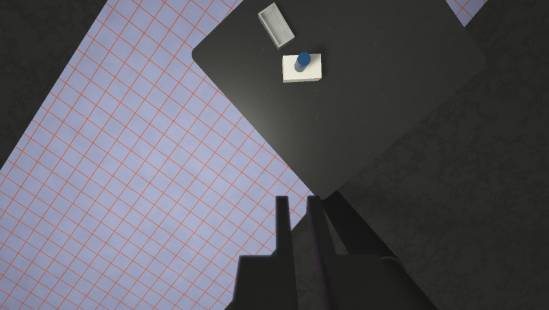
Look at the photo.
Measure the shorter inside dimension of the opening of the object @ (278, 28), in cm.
2.8
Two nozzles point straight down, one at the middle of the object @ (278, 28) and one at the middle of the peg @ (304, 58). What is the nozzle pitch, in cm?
8.4
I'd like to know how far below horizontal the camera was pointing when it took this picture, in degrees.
81
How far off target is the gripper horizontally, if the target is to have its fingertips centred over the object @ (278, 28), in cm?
20.0
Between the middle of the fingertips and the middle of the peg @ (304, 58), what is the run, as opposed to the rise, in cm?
13.3
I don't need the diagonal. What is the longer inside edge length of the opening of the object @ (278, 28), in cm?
6.1
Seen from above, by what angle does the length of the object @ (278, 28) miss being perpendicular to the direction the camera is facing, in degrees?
57
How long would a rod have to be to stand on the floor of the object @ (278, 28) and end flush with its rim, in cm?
1.6
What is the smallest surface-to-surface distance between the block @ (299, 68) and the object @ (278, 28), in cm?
1.9
